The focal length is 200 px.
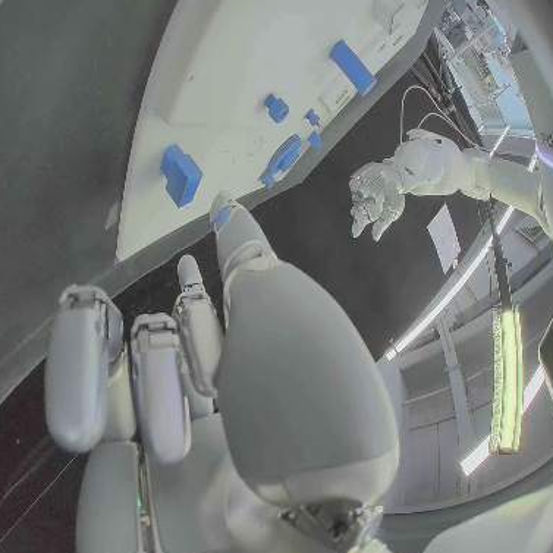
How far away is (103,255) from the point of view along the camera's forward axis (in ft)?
0.373

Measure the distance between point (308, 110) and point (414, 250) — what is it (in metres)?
1.166

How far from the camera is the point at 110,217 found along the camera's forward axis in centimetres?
9.7

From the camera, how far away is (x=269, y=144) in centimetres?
23.0

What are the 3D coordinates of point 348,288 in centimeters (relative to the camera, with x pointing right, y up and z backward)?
(42.5, -5.1, -113.6)

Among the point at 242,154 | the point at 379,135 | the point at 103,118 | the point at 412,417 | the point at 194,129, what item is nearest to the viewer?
the point at 103,118

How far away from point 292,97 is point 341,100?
0.618 ft

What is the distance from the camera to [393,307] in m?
1.158

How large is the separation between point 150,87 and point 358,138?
0.927 metres

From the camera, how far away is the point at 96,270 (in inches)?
4.51

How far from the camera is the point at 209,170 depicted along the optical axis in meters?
0.164

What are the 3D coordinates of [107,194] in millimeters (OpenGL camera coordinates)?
(-94, 40, -83)

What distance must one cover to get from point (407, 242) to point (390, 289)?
9.76 inches

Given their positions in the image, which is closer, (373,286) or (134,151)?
(134,151)

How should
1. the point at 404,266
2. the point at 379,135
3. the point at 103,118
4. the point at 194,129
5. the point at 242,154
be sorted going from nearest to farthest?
the point at 103,118, the point at 194,129, the point at 242,154, the point at 379,135, the point at 404,266

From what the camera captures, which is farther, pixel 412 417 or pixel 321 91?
pixel 412 417

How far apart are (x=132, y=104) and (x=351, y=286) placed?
3.910 ft

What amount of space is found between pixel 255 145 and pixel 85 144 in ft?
0.576

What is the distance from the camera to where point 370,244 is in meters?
1.075

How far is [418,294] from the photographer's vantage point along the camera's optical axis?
113.2cm

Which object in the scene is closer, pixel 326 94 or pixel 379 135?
pixel 326 94

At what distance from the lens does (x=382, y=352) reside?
4.032 feet

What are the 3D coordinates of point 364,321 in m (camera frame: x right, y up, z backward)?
(0.559, -0.220, -1.181)
